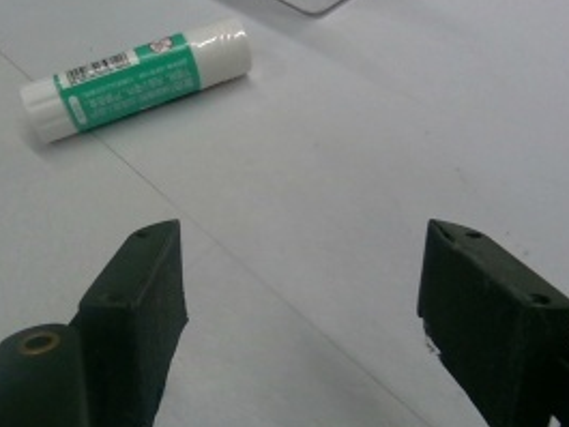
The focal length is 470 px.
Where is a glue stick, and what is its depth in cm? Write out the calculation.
Position in the image: (172, 67)
Edge pixels: (31, 115), (247, 43)
Apparent size = sqrt((247 - 31)^2 + (115 - 43)^2) = 228 px
Real size ≈ 9.5 cm
Distance from the camera = focal length * real size / apparent size = 470 * 9.5 / 228 = 19.6 cm
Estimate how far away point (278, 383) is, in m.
0.143
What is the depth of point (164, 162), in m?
0.194
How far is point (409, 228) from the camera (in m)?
0.170
